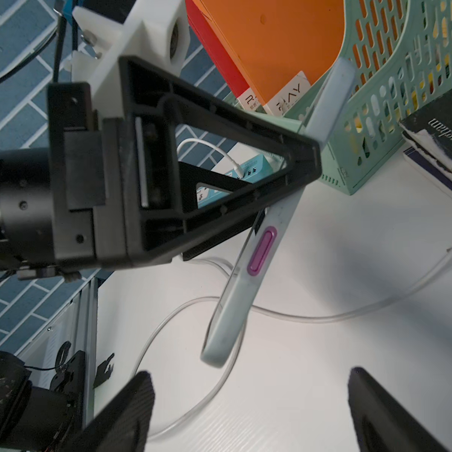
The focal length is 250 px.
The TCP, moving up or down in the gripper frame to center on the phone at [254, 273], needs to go 2cm up.
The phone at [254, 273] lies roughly 4cm from the fingertips.
